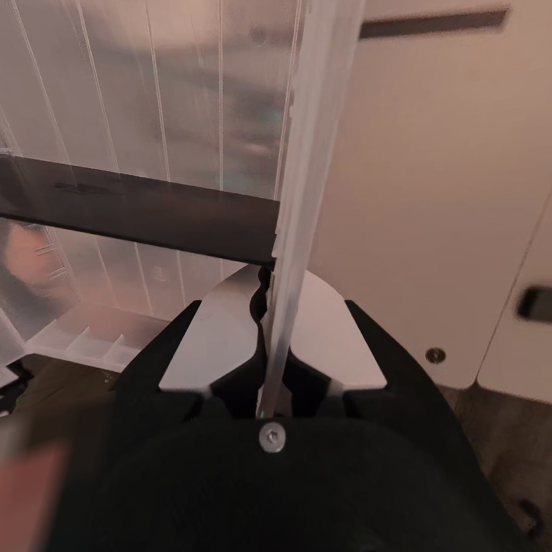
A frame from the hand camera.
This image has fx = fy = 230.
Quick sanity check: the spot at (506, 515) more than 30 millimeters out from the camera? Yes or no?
Yes.
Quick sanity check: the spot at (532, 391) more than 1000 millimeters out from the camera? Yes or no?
No.
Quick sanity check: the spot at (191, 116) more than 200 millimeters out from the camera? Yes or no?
No.
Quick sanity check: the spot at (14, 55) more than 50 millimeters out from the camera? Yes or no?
Yes.
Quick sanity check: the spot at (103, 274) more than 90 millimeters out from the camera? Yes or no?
Yes.
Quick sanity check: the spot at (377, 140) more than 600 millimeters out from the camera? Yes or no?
No.
